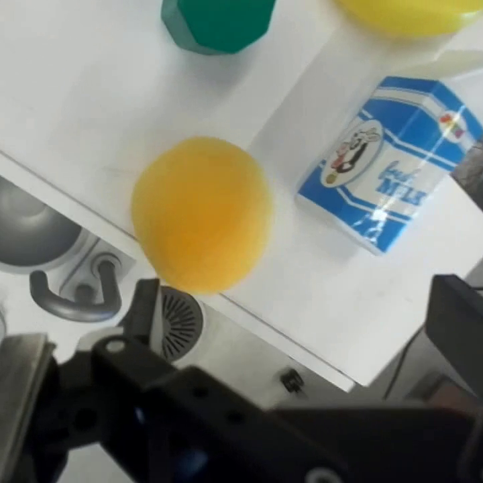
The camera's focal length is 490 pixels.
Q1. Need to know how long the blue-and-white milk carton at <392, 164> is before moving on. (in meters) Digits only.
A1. 0.109

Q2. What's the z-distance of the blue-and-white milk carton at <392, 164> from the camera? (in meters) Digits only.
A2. 0.221

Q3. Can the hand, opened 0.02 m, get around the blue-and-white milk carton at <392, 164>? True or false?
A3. false

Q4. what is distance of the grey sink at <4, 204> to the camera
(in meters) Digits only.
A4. 0.630

